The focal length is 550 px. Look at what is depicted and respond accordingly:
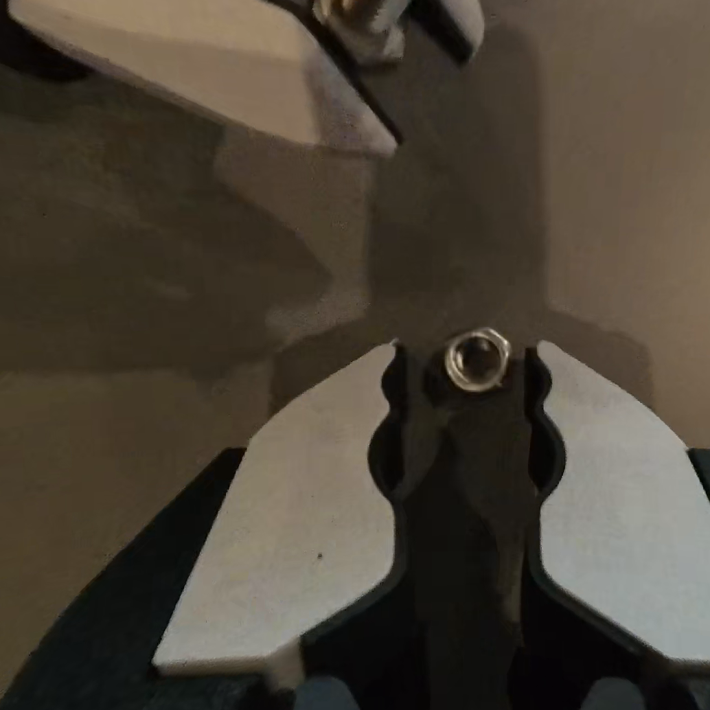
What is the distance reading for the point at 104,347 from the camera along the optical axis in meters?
0.164

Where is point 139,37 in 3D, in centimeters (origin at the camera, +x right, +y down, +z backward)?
(-2.9, -4.5, -9.2)

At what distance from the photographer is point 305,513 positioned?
82 mm

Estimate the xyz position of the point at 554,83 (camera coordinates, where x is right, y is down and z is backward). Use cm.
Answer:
(6.0, -8.0, -16.2)

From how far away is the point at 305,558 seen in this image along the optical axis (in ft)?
0.244

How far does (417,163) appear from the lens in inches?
6.40

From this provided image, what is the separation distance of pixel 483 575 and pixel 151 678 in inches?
3.48

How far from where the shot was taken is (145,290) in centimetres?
16.7

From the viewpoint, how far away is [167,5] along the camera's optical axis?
0.091 meters

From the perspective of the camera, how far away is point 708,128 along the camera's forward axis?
5.88 inches

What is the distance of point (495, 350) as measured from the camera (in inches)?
5.54

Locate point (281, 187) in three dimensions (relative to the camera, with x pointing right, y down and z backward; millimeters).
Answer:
(-18, -46, -168)

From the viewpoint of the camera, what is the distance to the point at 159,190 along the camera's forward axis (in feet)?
0.569
